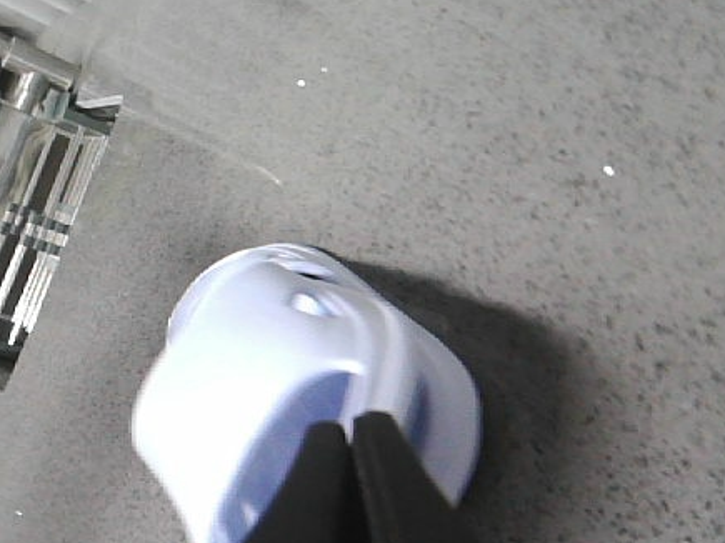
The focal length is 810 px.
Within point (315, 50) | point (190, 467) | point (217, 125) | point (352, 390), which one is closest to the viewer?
point (352, 390)

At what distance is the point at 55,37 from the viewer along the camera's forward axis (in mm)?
1379

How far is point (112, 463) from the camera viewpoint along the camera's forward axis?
55.9 centimetres

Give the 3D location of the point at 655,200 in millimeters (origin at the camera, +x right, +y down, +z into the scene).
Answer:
(98, -24, 274)

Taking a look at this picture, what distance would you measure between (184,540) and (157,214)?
0.304 m

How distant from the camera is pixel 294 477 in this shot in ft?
0.314

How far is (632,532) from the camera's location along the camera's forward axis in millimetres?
240

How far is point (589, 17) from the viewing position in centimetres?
33.1

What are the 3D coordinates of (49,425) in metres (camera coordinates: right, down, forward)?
(-0.265, 0.130, 0.694)

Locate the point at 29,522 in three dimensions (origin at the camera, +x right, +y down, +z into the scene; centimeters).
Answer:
(-26.3, 19.7, 64.8)

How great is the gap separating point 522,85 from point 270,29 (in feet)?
1.021

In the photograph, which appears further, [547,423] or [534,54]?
[534,54]

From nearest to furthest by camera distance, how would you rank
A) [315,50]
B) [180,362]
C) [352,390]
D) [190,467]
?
[352,390], [190,467], [180,362], [315,50]

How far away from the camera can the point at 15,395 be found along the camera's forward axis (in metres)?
0.809

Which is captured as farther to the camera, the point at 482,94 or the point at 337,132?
the point at 337,132

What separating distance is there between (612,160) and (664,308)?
0.064m

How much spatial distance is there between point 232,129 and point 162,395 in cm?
34.5

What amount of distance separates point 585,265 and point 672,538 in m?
0.096

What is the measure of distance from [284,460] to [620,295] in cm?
12.2

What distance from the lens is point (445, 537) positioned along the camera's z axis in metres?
0.082

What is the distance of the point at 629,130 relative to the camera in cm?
29.3

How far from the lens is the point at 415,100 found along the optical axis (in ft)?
1.355

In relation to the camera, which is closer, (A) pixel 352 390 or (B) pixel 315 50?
(A) pixel 352 390
